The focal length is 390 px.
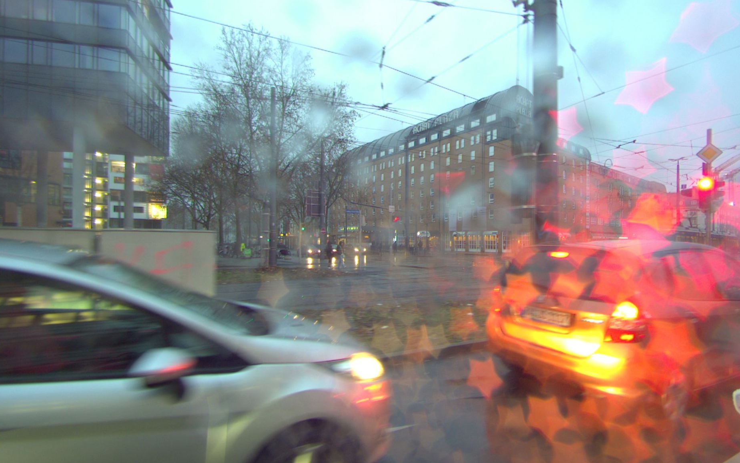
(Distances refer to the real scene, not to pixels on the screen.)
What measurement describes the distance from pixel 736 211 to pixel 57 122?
3976 cm

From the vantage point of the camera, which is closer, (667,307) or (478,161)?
(667,307)

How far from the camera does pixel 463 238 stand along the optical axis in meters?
77.6

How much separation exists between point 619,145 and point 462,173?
6633cm

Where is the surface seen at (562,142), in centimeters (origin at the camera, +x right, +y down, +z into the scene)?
(345, -154, 707)

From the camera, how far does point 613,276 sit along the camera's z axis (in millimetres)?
3272

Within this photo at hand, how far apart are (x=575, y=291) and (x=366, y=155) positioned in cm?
1916

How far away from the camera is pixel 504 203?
290 inches

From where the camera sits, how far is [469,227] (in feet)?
248

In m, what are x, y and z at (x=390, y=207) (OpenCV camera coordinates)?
(1.19, -1.32, 22.36)

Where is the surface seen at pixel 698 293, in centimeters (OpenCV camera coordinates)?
(313, 57, 373)

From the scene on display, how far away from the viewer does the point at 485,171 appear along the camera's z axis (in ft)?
238

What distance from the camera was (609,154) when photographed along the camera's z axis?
12.4 m

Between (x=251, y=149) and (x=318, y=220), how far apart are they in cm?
912

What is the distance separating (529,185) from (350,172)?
191ft

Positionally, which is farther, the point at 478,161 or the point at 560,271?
the point at 478,161

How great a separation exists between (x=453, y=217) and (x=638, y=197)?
6200 cm

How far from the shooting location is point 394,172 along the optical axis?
2226cm

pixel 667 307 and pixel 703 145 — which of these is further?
pixel 703 145

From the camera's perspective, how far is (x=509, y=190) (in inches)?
290

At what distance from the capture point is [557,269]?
404 centimetres

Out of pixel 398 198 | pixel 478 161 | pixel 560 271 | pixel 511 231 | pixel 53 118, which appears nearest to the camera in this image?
pixel 560 271

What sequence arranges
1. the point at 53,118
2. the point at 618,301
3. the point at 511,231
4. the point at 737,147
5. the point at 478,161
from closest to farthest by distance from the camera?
the point at 618,301
the point at 511,231
the point at 737,147
the point at 53,118
the point at 478,161
